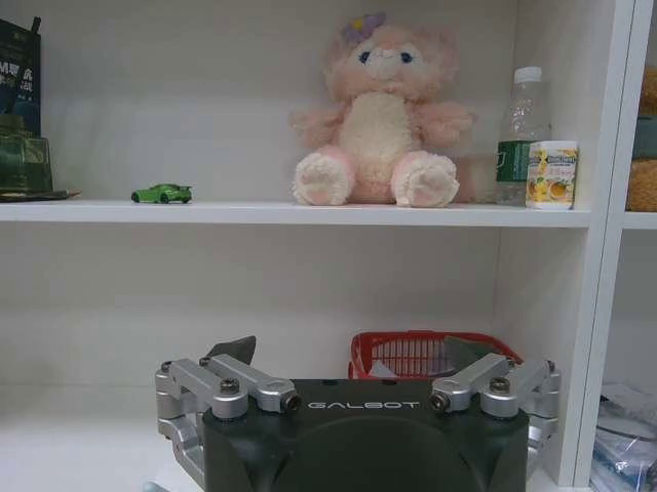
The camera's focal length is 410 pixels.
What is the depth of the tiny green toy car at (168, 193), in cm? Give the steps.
True span ≈ 7.6 cm
Opposite edges: (132, 193), (190, 193)
Apparent span = 190 - 132 = 58 px
Depth = focal length · true span / apparent span = 410 · 7.6 / 58 = 53.7 cm
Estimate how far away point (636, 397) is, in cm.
68.3
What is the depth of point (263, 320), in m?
0.71
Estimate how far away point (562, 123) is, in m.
0.50
